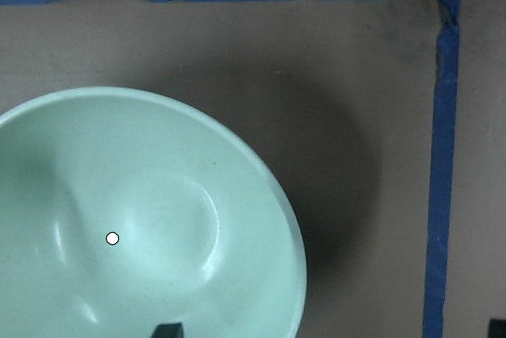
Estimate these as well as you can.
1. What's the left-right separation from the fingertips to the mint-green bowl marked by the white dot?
Left: 9.7 centimeters
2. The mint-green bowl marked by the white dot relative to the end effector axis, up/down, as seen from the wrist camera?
Up: 1.3 centimeters
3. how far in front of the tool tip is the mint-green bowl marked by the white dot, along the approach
7.1 centimeters
